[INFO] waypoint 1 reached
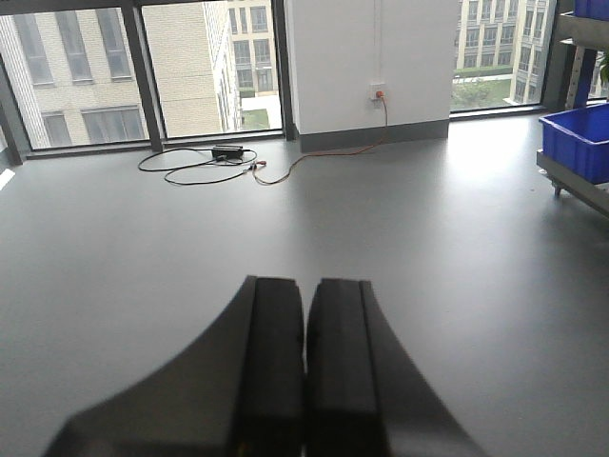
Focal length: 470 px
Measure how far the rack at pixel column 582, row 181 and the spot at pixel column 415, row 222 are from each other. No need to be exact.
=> 0.6 m
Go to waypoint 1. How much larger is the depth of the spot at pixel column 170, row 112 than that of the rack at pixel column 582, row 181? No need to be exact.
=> 1.4 m
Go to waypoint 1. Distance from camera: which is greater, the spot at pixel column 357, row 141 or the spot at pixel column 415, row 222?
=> the spot at pixel column 357, row 141
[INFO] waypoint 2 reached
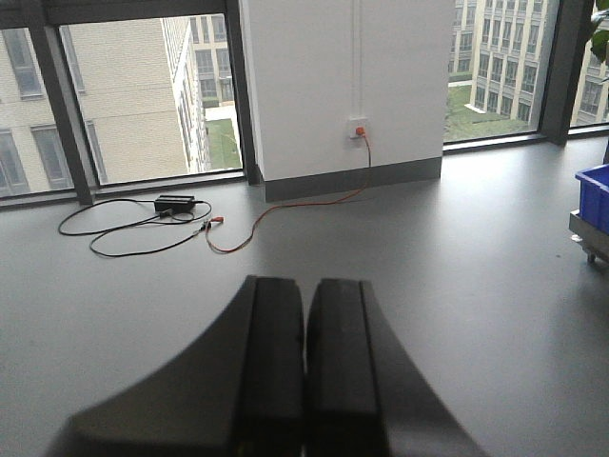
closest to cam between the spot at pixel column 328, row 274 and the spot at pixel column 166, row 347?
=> the spot at pixel column 166, row 347
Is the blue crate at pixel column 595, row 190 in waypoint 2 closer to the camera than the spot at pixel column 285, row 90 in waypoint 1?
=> yes
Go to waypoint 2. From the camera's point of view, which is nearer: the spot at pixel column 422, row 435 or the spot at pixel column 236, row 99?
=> the spot at pixel column 422, row 435
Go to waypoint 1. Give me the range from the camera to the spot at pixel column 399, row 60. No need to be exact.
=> 2.7 m
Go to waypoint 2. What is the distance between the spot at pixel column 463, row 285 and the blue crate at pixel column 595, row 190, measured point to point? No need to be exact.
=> 0.5 m
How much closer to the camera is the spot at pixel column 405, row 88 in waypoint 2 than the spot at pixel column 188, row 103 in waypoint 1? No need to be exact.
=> 0.8 m
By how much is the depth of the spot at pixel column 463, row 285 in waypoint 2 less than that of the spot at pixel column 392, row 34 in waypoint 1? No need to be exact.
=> 1.0 m
